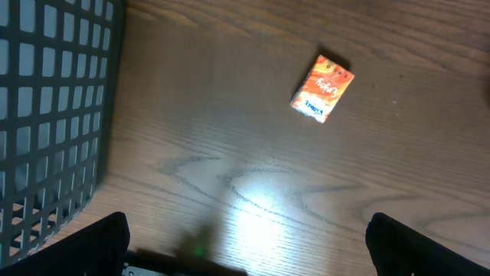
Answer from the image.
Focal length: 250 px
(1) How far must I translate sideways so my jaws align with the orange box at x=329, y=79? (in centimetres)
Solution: right 10.5
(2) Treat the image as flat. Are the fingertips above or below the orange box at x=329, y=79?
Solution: below
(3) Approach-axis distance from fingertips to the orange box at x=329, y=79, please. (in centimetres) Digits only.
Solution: 24.5
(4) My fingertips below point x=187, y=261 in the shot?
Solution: no
